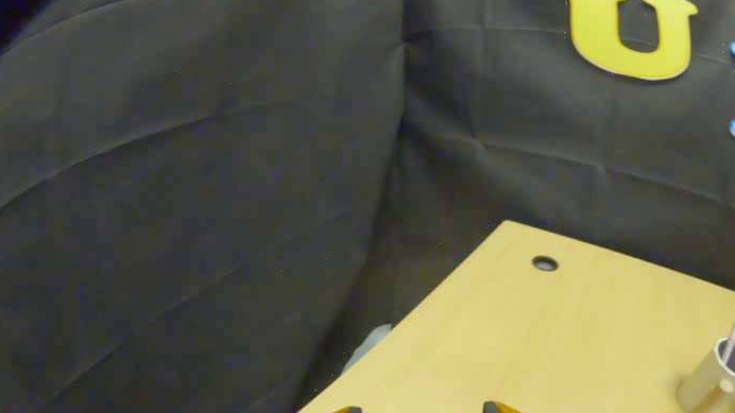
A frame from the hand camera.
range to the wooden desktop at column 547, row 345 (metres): 0.407
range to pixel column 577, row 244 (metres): 0.707
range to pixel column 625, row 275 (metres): 0.564
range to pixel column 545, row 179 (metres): 0.780
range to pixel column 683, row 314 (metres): 0.411
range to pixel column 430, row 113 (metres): 0.966
